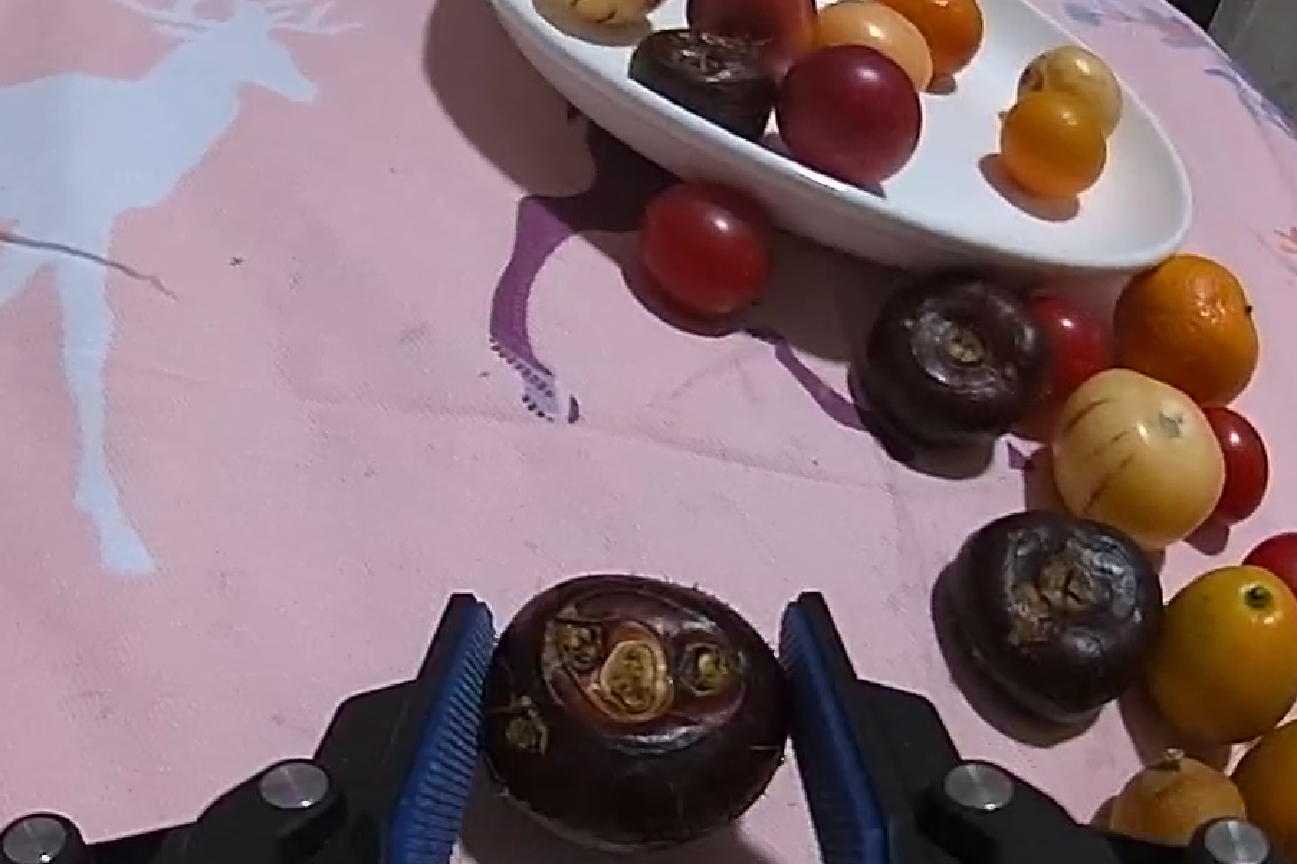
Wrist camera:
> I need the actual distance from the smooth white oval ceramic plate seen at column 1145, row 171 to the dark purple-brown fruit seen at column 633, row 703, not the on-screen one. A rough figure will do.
11 inches
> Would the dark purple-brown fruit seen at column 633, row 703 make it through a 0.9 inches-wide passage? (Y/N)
N
